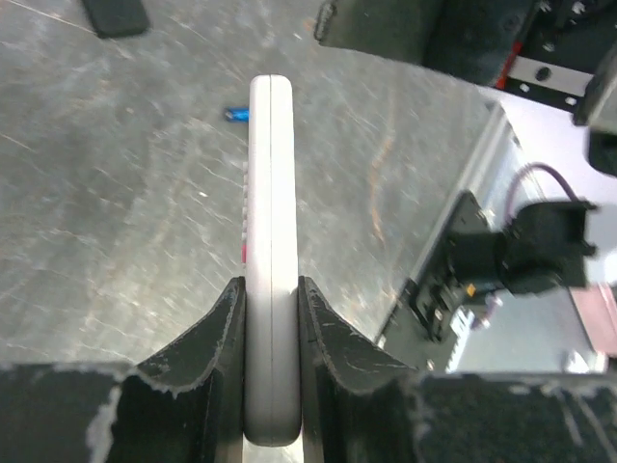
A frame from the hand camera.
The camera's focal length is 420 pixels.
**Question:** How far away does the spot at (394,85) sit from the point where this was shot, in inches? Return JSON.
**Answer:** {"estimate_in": 19.2}

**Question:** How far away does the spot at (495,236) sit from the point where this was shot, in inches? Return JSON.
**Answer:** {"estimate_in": 18.6}

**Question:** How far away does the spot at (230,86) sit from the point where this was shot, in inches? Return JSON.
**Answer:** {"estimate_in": 13.1}

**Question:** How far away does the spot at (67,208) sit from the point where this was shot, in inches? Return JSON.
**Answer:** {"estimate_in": 9.5}

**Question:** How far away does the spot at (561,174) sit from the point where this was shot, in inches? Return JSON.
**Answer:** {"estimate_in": 27.8}

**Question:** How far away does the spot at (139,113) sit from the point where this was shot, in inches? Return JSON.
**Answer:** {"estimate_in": 10.9}

